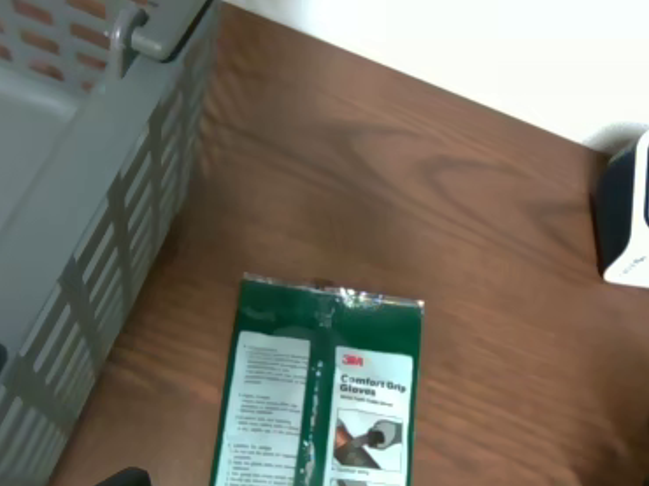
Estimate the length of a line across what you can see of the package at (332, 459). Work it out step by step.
Real span ≈ 13.6 cm
Edge pixels: (218, 444), (409, 470)
Apparent span = √((409 - 218)² + (470 - 444)²) = 193 px
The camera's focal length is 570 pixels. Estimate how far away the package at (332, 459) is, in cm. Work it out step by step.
Distance = focal length · real span / apparent span = 570 · 13.6 / 193 = 40.2 cm
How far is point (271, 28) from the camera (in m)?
0.528
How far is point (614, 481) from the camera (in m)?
0.464
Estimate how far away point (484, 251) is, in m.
0.507
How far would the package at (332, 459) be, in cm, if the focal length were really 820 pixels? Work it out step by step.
Distance = focal length · real span / apparent span = 820 · 13.6 / 193 = 57.8 cm
